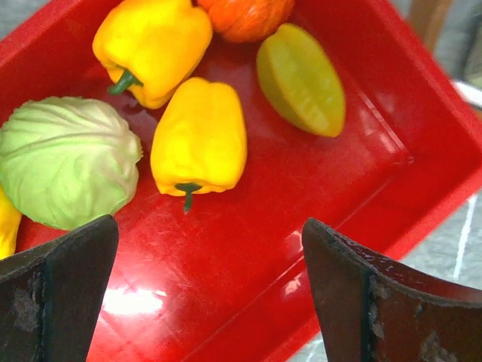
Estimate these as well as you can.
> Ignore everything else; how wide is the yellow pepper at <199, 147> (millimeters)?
Approximately 69 millimeters.
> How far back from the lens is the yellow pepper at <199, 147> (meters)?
I'd say 0.227 meters.
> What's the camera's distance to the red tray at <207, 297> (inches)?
It's roughly 11.8 inches from the lens.
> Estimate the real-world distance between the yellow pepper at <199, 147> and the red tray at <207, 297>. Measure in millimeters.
The distance is about 149 millimeters.
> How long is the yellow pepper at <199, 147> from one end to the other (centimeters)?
10.2 centimeters.
